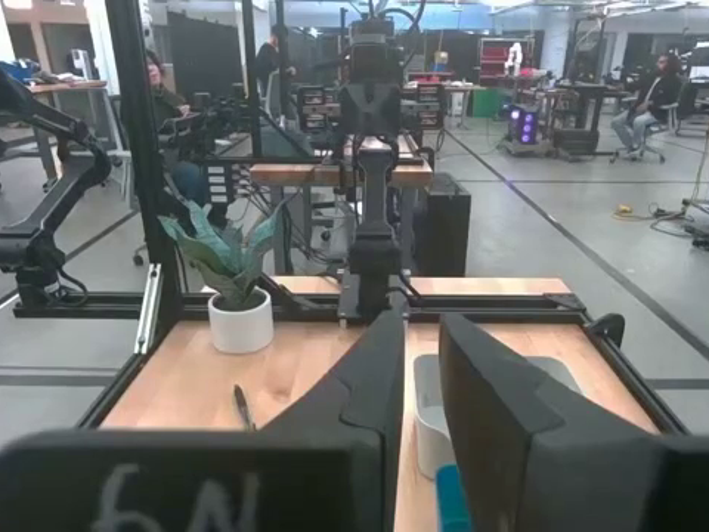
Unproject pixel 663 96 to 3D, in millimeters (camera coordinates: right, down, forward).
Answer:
(3351, -1830, 5031)

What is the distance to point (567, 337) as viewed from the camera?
80.1 centimetres

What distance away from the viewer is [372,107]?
570 mm

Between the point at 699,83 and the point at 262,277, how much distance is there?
19.004ft

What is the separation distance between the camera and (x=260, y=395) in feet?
2.19

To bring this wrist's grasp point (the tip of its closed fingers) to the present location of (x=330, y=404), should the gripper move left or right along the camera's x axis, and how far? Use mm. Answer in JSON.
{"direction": "left", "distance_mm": 18}

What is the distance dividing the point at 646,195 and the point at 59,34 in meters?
5.89

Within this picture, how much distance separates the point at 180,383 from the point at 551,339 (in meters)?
0.59

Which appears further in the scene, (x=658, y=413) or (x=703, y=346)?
(x=703, y=346)

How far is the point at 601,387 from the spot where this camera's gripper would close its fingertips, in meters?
0.68

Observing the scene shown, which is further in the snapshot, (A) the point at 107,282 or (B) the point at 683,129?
(B) the point at 683,129

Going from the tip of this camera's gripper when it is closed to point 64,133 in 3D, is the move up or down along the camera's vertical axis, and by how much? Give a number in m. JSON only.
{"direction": "up", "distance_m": 0.267}

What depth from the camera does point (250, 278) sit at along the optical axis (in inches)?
28.78

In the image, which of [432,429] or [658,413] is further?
[658,413]

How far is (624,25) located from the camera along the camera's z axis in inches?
197.92

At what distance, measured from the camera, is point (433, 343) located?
30.97 inches

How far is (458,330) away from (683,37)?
253.02 inches

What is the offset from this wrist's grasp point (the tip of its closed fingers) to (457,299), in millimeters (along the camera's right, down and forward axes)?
(180, 45, 792)

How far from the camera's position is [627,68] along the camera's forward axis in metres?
5.15

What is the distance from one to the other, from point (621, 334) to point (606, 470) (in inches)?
34.47

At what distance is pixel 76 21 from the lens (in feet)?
15.13

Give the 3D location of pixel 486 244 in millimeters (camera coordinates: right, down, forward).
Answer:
(979, -159, 3523)

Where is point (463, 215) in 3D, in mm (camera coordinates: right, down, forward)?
(659, -309, 2889)

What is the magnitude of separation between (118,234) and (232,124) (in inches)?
71.45

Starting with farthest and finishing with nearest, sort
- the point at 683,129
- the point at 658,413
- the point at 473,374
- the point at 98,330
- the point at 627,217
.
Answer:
1. the point at 683,129
2. the point at 627,217
3. the point at 98,330
4. the point at 658,413
5. the point at 473,374

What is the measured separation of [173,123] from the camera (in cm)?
198.4

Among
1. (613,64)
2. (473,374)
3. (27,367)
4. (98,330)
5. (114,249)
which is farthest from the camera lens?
(613,64)
